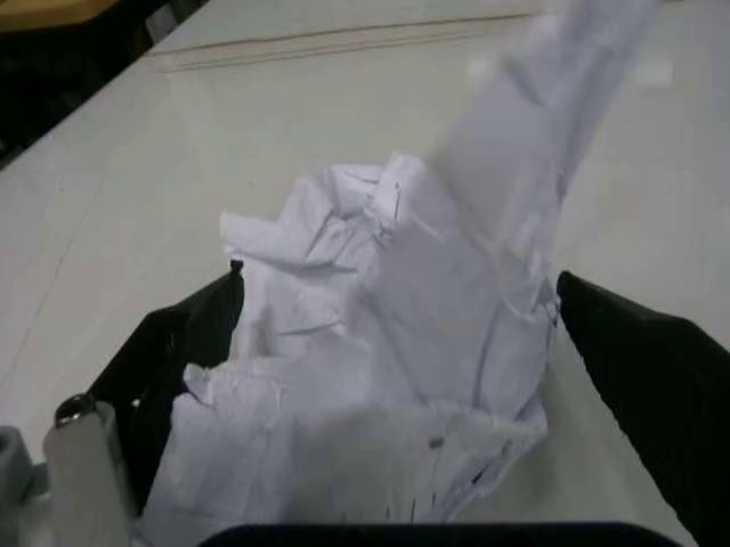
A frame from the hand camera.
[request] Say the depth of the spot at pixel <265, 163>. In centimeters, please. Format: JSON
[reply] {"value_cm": 22.9}
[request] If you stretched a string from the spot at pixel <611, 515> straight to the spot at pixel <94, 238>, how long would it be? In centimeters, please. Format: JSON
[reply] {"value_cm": 26.7}
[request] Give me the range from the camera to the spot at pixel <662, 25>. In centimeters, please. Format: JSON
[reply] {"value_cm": 22.5}
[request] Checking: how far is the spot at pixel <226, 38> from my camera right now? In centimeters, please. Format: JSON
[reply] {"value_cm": 35.7}
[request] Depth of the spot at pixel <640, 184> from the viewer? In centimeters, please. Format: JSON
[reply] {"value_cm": 16.4}
